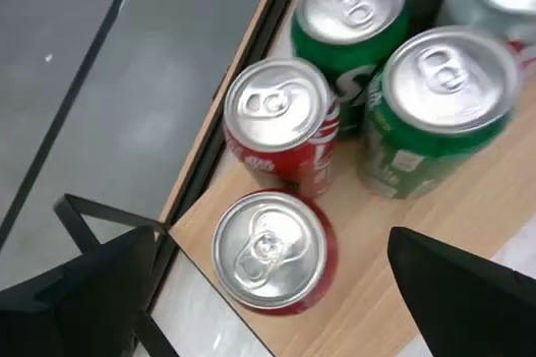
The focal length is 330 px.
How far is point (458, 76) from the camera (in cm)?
14.6
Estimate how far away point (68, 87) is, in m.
1.56
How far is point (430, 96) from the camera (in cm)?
14.8
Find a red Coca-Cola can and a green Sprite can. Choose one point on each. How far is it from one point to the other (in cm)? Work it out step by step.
Red Coca-Cola can: pixel (282, 105), depth ≈ 16.6 cm
Green Sprite can: pixel (444, 91), depth ≈ 14.6 cm
Offset across the image ≈ 7.0 cm
Depth offset = 16.6 - 14.6 = 2.0 cm
Straight-line distance = √(offset across the image² + depth offset²) = √(7.0² + 2.0²) = 7.3 cm
